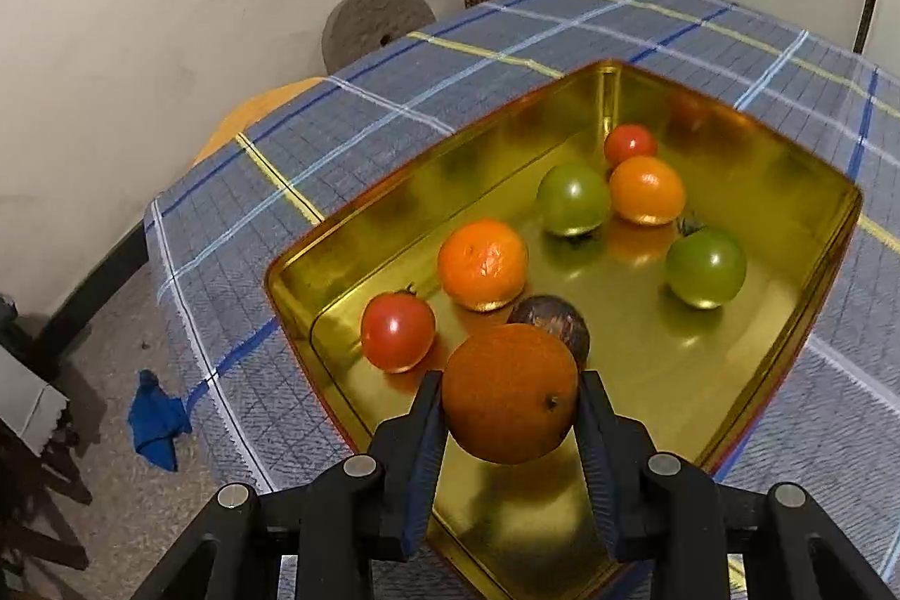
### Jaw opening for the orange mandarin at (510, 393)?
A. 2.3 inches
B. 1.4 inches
B. 1.4 inches

